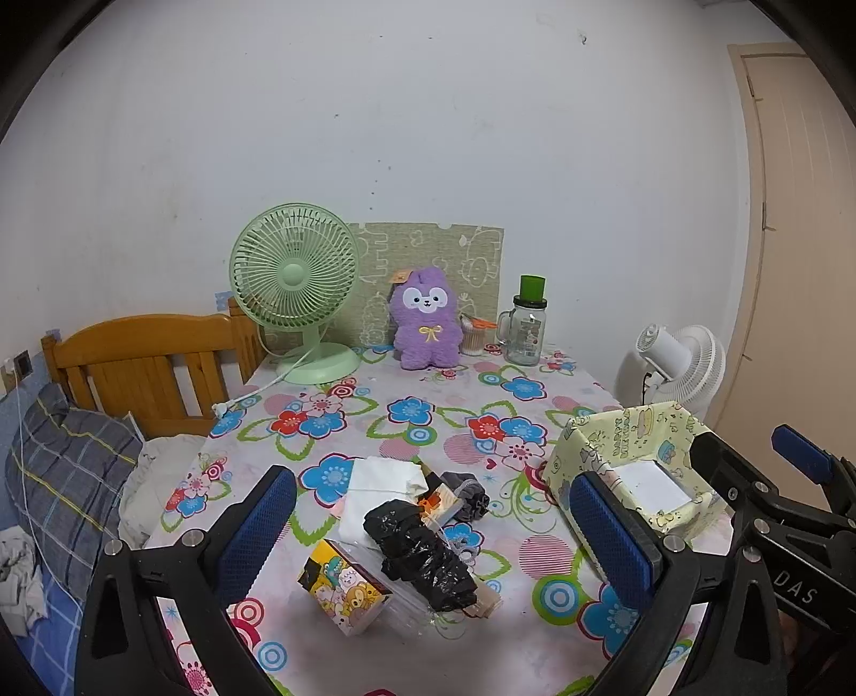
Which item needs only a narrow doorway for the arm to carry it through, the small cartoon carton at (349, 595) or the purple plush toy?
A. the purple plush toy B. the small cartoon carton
B
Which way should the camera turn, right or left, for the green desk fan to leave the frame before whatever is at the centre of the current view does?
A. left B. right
B
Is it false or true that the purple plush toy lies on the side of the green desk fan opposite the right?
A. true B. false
B
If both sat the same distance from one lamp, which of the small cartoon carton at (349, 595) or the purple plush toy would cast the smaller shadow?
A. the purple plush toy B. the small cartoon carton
B
